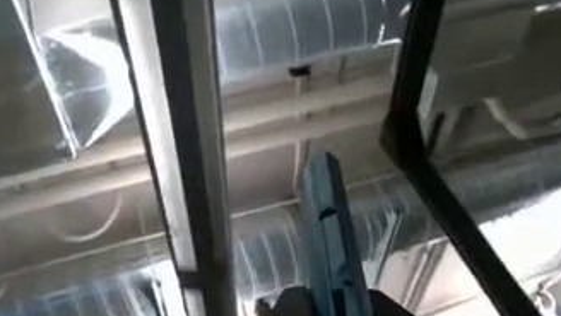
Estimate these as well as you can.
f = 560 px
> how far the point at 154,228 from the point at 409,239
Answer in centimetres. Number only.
131
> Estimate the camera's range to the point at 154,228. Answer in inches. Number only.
99
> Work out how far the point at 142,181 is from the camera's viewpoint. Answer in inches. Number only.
92
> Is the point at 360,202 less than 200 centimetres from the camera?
nope
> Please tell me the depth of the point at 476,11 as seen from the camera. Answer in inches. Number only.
75
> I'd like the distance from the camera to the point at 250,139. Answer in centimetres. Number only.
245
